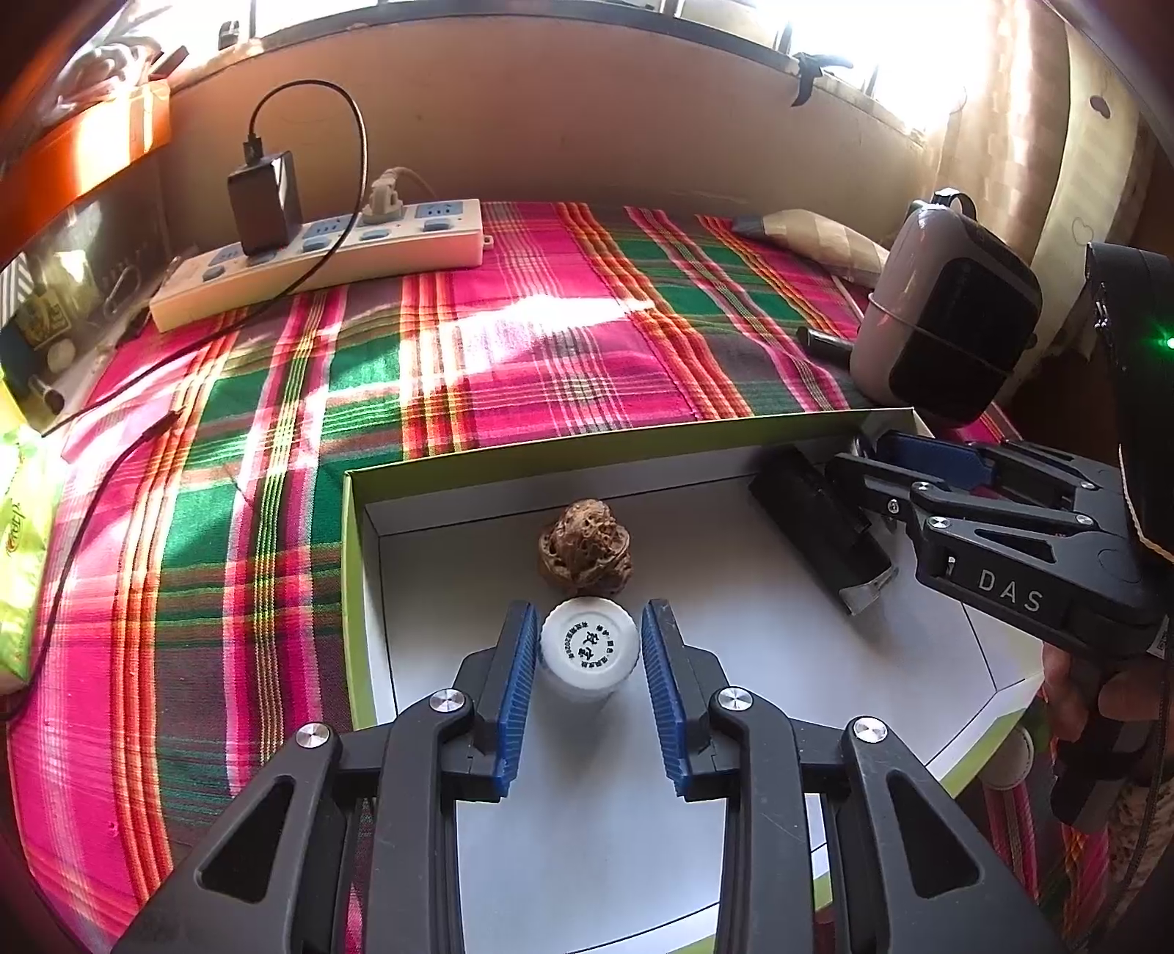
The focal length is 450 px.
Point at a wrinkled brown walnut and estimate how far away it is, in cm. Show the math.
Position in the image: (585, 547)
Endpoints: (585, 498), (585, 596)
Size in the image = 596 - 498 = 98 px
Actual size: about 2.7 cm
Depth = focal length * actual size / size in the image = 450 * 2.7 / 98 = 12.4 cm
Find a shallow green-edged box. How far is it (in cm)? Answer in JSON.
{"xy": [351, 588], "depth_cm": 10.0}
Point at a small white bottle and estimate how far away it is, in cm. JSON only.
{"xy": [589, 648], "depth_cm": 11.2}
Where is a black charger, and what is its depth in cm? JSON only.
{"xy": [263, 200], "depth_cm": 18.3}
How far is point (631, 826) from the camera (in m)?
0.101
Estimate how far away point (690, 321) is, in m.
0.245
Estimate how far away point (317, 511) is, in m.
0.144
